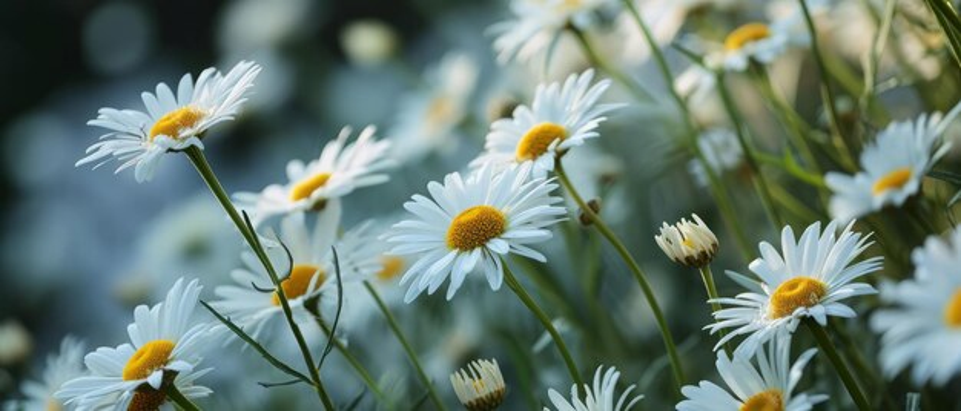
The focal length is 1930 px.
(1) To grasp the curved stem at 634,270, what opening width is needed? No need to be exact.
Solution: 2 millimetres
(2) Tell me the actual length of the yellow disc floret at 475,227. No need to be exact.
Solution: 15 millimetres
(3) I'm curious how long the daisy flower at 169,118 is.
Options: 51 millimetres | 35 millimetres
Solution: 51 millimetres
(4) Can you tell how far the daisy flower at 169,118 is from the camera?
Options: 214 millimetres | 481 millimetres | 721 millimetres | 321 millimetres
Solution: 481 millimetres
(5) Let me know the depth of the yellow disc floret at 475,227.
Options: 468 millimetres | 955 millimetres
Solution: 468 millimetres
